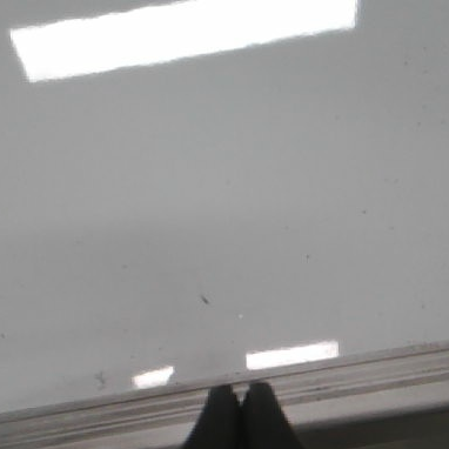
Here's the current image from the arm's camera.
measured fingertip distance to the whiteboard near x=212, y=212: 9.2 centimeters
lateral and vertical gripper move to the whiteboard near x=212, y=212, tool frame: left: 0.8 centimeters and up: 2.1 centimeters
